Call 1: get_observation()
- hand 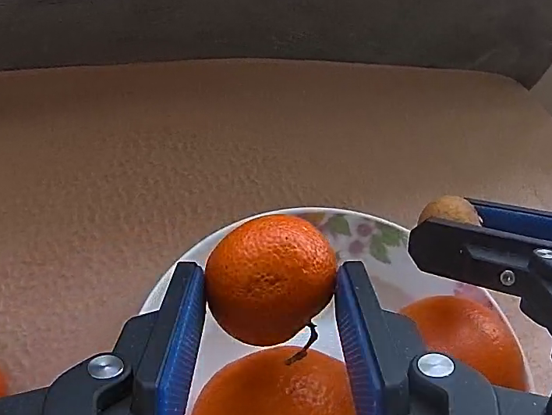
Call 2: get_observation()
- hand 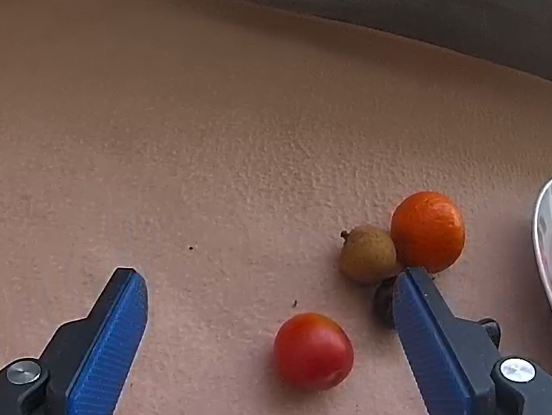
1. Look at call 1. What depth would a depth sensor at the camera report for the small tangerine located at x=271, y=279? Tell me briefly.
Roughly 0.110 metres from the viewpoint.
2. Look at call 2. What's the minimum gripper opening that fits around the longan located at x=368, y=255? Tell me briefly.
Somewhere near 0.027 metres.
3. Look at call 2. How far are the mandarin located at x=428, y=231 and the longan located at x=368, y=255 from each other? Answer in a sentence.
My estimate is 0.032 metres.
